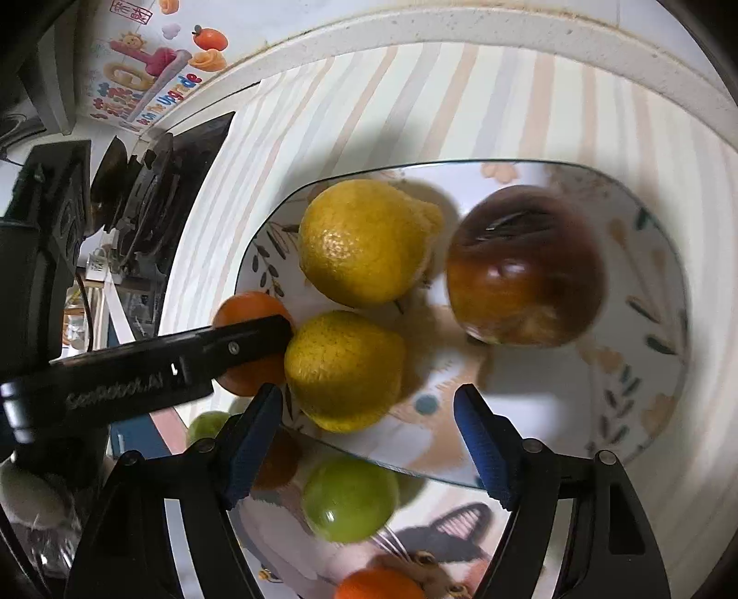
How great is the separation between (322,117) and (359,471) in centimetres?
27.8

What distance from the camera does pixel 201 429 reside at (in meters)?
0.184

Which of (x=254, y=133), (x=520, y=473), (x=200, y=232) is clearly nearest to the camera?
(x=520, y=473)

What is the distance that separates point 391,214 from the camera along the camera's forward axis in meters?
0.105

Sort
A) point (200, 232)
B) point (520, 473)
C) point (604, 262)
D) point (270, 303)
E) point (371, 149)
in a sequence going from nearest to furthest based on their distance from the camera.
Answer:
point (520, 473), point (604, 262), point (270, 303), point (371, 149), point (200, 232)

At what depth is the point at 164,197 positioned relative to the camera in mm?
339

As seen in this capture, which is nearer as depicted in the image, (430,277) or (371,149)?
(430,277)

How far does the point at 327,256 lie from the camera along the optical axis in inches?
4.54

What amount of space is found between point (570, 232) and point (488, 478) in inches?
3.19

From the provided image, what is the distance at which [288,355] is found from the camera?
0.127m

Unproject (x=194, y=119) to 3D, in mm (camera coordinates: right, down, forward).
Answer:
(-361, -406, 408)

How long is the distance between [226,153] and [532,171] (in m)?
0.347

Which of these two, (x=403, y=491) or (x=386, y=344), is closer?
(x=386, y=344)

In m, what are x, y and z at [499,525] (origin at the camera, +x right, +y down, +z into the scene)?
(0.079, 0.126, 0.122)

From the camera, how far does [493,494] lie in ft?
0.220

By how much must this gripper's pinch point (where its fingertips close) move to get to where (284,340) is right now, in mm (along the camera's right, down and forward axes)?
(-43, -23, 12)

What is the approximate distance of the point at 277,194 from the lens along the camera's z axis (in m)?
0.229

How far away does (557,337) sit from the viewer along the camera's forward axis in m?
0.086

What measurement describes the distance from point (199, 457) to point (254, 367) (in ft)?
0.256

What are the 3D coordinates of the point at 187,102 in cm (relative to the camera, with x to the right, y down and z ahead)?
(-37.2, -43.7, 37.8)

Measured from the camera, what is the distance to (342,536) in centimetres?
12.2

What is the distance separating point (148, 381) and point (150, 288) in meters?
0.417

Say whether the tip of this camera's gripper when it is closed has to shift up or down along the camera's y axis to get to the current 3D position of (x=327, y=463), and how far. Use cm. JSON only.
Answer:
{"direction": "down", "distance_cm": 4.7}

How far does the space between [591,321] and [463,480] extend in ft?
0.294

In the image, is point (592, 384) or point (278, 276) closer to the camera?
point (592, 384)

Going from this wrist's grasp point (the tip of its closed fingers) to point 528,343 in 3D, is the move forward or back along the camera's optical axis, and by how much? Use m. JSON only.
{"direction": "back", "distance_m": 0.034}

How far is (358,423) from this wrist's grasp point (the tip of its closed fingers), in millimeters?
16
